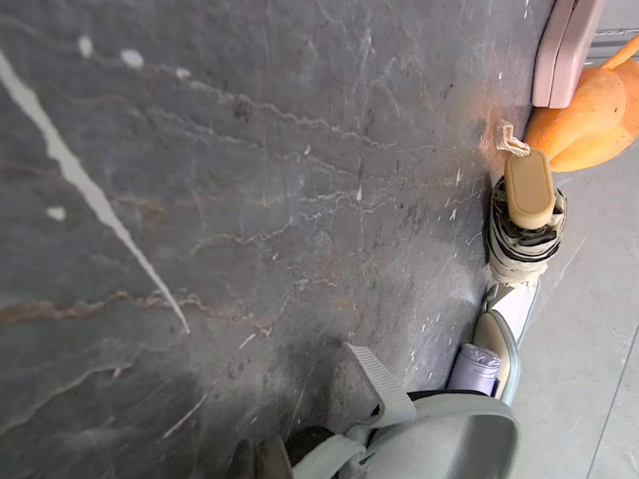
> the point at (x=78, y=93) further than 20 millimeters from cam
yep
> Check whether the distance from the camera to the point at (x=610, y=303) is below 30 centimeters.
nope
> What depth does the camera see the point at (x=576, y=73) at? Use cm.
36.9 centimeters
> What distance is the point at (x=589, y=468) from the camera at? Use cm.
65.8 centimeters
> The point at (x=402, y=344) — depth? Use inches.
9.0 inches
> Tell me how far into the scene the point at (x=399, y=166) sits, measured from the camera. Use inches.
6.2 inches
